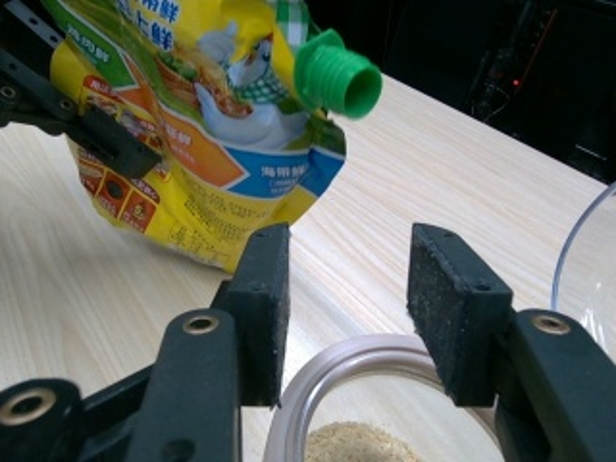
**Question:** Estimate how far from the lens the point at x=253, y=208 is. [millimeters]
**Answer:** 213 mm

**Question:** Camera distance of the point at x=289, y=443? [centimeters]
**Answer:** 10.6 cm

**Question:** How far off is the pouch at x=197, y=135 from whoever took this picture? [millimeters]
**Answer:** 187 mm

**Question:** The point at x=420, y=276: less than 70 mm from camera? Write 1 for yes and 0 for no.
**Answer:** 0

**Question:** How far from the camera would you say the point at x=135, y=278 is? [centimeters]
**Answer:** 26.3 cm

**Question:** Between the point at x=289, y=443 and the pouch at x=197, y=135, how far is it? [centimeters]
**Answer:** 13.4 cm

